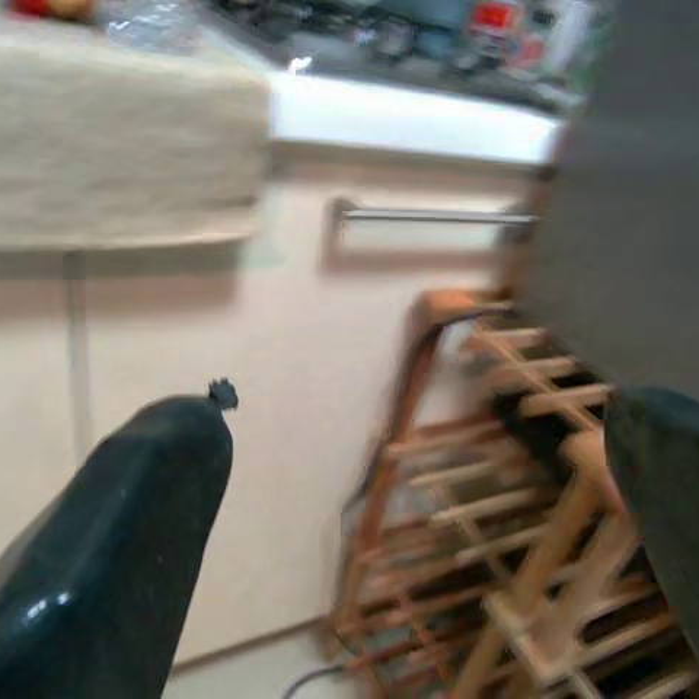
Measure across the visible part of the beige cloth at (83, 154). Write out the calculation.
Real span ≈ 13.5 cm
Opposite edges: (83, 29), (83, 248)
Span in pixels = 248 - 29 = 219 px
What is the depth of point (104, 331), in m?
0.44
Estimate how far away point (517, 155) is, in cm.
49.7
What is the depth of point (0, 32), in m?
0.33
